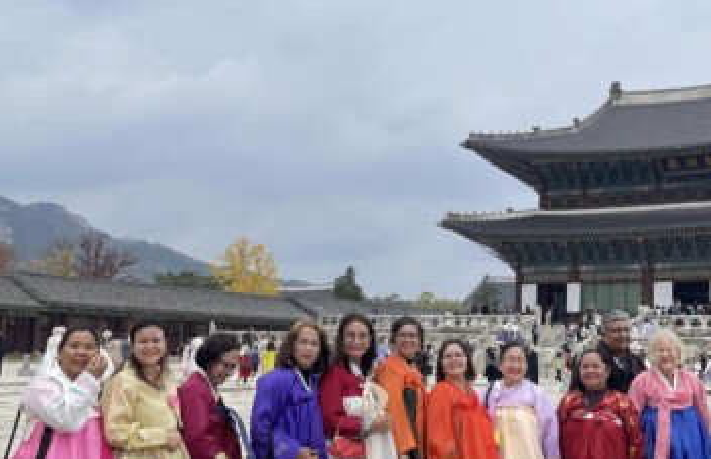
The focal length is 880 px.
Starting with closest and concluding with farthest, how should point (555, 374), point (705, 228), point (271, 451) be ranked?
1. point (271, 451)
2. point (555, 374)
3. point (705, 228)

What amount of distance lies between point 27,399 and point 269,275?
201 feet

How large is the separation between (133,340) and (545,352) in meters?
26.8

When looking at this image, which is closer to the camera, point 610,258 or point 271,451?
point 271,451

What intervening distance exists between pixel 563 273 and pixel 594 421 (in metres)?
33.7

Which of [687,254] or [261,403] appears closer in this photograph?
[261,403]

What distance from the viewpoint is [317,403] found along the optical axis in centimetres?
472

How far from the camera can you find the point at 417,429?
488 centimetres

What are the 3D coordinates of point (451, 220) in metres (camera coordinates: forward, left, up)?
(40.28, -4.46, 0.41)

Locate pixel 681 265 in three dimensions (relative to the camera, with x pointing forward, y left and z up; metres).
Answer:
(34.68, -13.28, -1.43)

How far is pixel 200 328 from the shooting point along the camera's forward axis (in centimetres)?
4316

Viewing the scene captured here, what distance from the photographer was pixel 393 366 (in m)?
4.93

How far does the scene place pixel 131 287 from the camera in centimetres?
4277

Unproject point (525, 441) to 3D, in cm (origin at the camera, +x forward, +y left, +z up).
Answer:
(500, -99, -124)

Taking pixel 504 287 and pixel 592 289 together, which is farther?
pixel 504 287

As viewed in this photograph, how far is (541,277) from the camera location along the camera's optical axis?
3849cm

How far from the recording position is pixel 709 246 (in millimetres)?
33816

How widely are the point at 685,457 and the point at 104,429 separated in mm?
3183

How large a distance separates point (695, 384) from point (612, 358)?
0.54 metres

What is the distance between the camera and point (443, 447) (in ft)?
15.8

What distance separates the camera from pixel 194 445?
441 centimetres

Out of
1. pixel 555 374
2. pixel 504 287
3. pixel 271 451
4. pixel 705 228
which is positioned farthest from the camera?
pixel 504 287

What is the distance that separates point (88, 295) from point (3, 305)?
4.34m
